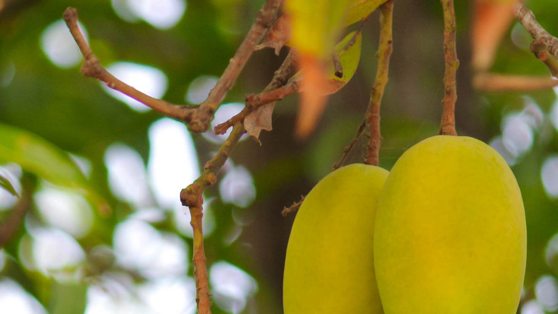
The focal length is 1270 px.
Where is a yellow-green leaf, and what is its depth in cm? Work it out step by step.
Location: (344, 61)
Edges: (333, 92), (355, 31)
Span in the image = sqrt((355 - 333)^2 + (92 - 31)^2) = 65 px
Real span ≈ 3.1 cm
Depth = focal length * real span / span in the image = 1270 * 3.1 / 65 = 60.6 cm
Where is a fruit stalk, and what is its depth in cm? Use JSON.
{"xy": [195, 211], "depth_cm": 58.3}
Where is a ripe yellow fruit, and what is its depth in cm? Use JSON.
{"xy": [338, 291], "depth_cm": 58.5}
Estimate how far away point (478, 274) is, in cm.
54.1
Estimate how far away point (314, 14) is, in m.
0.422
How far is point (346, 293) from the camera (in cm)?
58.6
